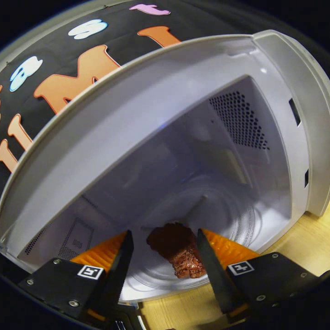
lens-to-pixel [269, 248] distance: 0.124 m
less depth (pixel [60, 76] vs pixel [203, 275]): pixel [203, 275]
pixel [231, 259] compared to pixel [234, 236], nearer: pixel [231, 259]
pixel [268, 223] depth: 0.149 m
